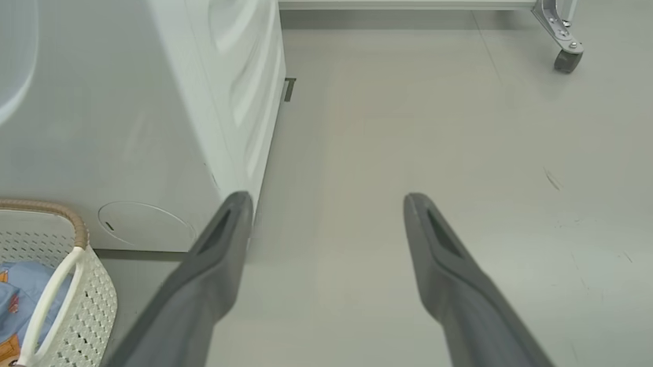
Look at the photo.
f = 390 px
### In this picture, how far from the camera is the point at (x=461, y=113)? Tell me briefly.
Maybe 70.6 centimeters.

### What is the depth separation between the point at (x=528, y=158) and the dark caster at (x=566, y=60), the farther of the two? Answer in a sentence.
The dark caster at (x=566, y=60) sits 14.2 centimeters further back.

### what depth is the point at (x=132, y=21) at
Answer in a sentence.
It's 25.2 centimeters away.

